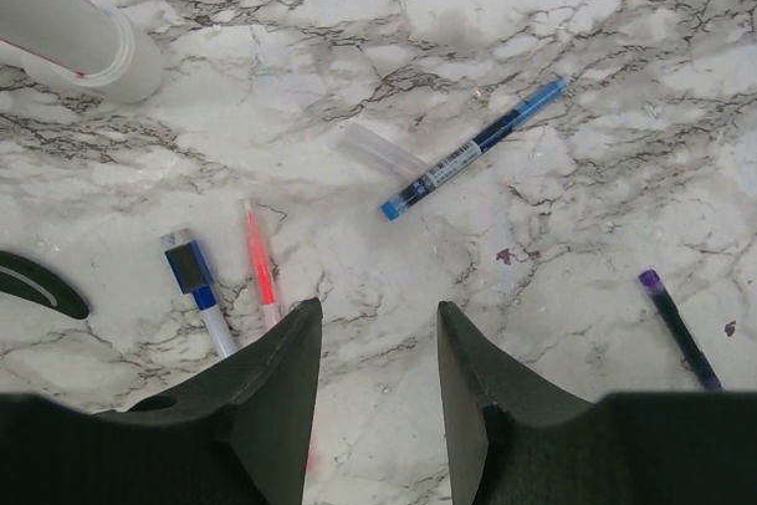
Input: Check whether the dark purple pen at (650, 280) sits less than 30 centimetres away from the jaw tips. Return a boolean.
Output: True
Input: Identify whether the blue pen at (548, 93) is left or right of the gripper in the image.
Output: Right for the blue pen at (548, 93).
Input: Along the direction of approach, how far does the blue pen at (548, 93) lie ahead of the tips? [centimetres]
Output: 14.1 centimetres.
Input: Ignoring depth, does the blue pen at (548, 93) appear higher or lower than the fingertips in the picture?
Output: The blue pen at (548, 93) is higher in the picture.
